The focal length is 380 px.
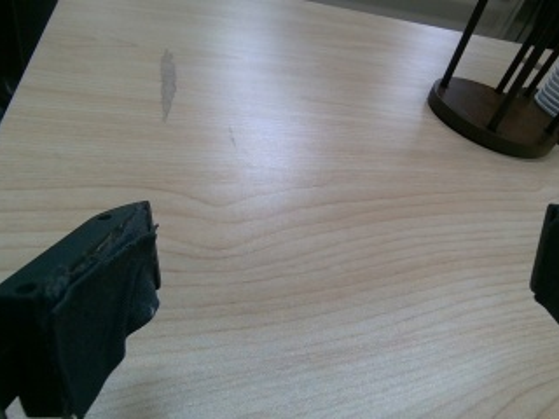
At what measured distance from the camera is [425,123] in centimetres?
28.1

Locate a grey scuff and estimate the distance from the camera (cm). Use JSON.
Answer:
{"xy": [166, 79], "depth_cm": 24.4}

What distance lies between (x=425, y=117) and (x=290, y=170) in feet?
0.480

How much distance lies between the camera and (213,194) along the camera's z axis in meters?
0.177

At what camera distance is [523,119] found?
0.979 ft

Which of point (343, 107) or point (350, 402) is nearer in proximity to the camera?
point (350, 402)

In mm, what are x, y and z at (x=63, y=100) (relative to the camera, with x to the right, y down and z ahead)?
(-113, -57, 206)

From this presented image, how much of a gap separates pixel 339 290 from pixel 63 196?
118mm

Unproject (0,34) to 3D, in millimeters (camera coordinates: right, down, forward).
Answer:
(-752, -476, 1076)

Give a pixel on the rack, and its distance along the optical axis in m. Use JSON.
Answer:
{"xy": [495, 119], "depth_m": 0.264}

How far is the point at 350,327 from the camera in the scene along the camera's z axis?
0.458 ft

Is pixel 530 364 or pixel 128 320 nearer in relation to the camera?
pixel 128 320

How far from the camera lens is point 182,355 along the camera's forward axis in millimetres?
121

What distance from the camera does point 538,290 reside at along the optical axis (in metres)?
0.087

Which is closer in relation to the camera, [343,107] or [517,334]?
[517,334]

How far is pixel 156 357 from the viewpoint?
0.119 m

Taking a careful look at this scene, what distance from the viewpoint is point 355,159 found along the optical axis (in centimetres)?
22.3

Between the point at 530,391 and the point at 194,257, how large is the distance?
13.6cm

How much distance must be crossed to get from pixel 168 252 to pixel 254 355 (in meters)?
0.052
